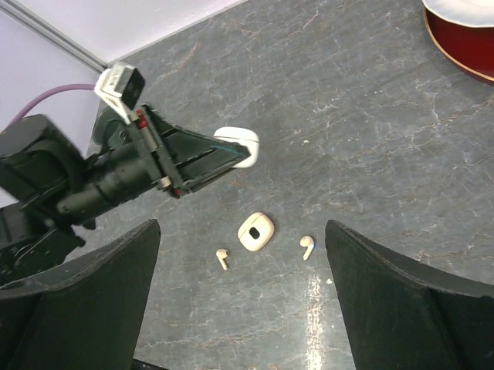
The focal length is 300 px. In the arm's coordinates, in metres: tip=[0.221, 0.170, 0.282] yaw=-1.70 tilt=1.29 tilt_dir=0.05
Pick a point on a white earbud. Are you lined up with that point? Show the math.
White earbud: at (306, 242)
Going straight down, the gripper lands at: (362, 271)
Error right in the image ≈ -0.064 m
Error up in the image ≈ 0.040 m
Image right, in the arm's axes = (cos(yaw), sin(yaw)) = (cos(-1.70), sin(-1.70)) = (-0.129, -0.992)
Image up, in the arm's axes = (-sin(yaw), cos(yaw)) = (0.992, -0.129)
Move = error right × image right + error up × image up = -0.064 × (-0.129, -0.992) + 0.040 × (0.992, -0.129) = (0.048, 0.058) m
New position = tip + move = (0.221, 0.170) + (0.048, 0.058) = (0.269, 0.228) m
Length of the move = √(0.048² + 0.058²) = 0.075 m
Lined up (within 0.02 m)? 0.075 ≥ 0.02, so no
